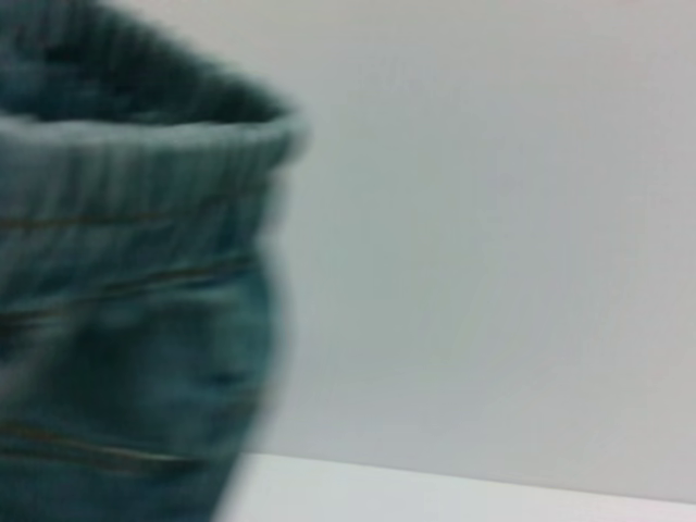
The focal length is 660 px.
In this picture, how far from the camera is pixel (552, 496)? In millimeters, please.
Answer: 363
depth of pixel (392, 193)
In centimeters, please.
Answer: 32.0
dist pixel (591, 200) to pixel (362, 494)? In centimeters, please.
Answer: 20.4
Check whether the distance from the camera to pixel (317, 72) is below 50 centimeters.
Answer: Yes
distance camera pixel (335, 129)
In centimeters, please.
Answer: 31.7
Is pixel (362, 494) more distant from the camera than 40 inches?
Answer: No
